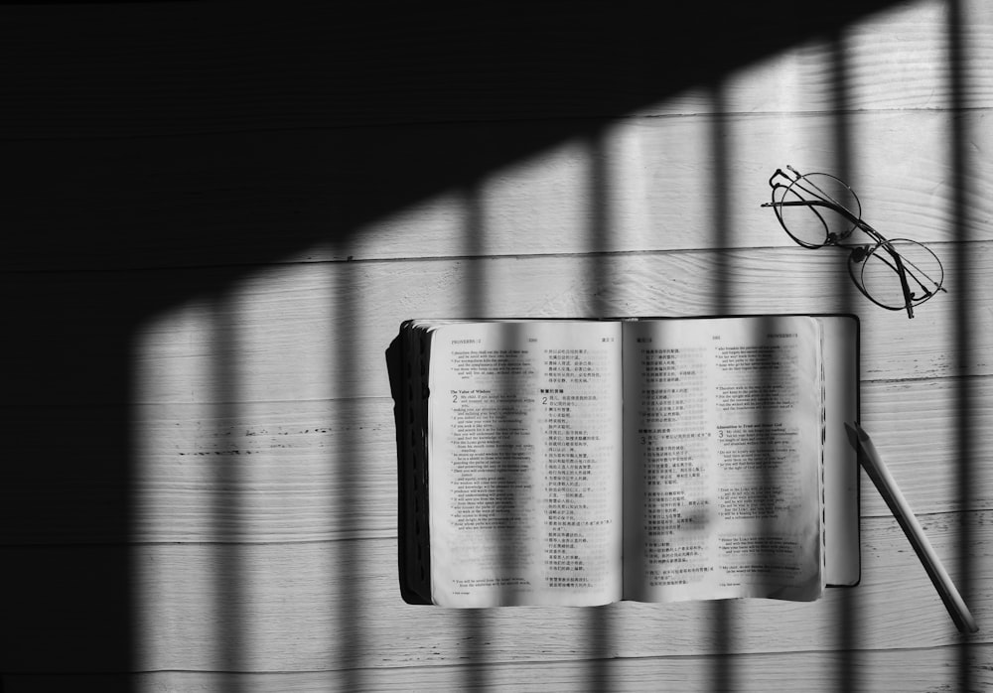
How far is the right page of book at x=722, y=459 from where the picture was taken, in centimetres? 54
I'd like to know the distance between the eyeglass lens at x=888, y=273 and the open book at x=626, y=459. [centimetres] 21
Distance from camera to point x=642, y=161: does it exceed 71 centimetres? no
How far is the eyeglass lens at x=888, y=273 from where the picture was taken, in centimetres? 54
How far away does the open book at x=626, y=459 sit from the point where this was shot, in centimetres? 53
Depth estimate for the pencil at x=915, y=533, please. [centimetres] 54
Does the eyeglasses at x=838, y=221 sit beyond the 86 centimetres mark from the camera? no
